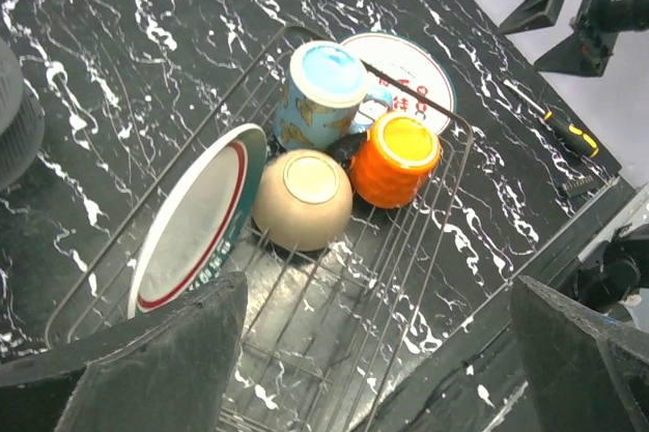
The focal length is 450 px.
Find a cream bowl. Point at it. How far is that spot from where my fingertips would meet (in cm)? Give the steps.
Where the fingertips would meet: at (376, 283), depth ≈ 14.9 cm
Cream bowl: at (303, 197), depth ≈ 45.1 cm
Ahead = object depth − fingertip depth = 45.1 − 14.9 = 30.2 cm
Right of the fingertips ≈ -7.8 cm
Down from the fingertips ≈ -5.1 cm
Distance = √(ahead² + right² + down²) = √(30.2² + (-7.8)² + (-5.1)²) = 31.6 cm
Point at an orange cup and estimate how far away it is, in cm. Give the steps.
Pixel: (396, 161)
Edge pixels: (365, 201), (420, 122)
Span in pixels = √((420 − 365)² + (201 − 122)²) = 96 px
Physical span ≈ 11.2 cm
Depth = focal length × physical span ÷ span in pixels = 450 × 11.2 ÷ 96 = 52.5 cm
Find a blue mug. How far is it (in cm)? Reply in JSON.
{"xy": [320, 93], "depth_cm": 44.5}
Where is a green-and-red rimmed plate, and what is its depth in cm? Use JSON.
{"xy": [196, 221], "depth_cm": 40.5}
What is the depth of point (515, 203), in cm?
66.2
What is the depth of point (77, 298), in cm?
42.5
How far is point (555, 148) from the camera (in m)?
0.739
